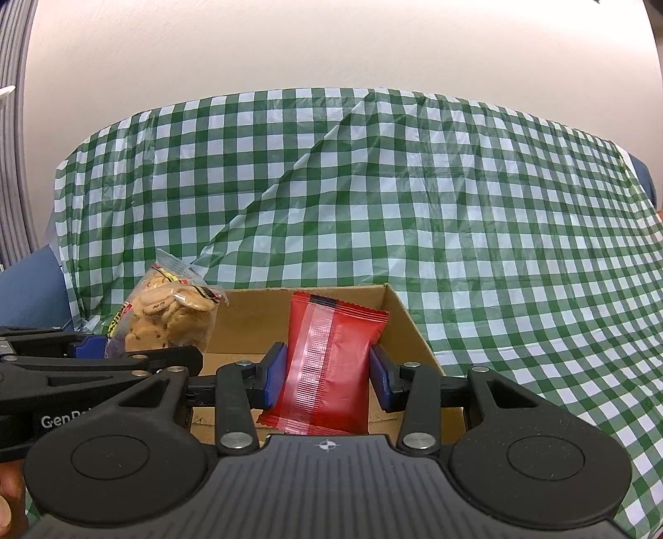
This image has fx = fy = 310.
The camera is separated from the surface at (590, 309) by 48 cm.
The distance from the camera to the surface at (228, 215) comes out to 58 cm.
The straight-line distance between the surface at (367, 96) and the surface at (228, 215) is 38 cm.
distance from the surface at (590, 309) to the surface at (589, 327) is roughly 5 cm
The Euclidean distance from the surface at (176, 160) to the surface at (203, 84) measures 27 cm.
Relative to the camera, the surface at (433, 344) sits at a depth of 47 cm.
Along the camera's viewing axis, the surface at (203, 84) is 64 cm out.
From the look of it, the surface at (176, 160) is 55 cm from the camera.
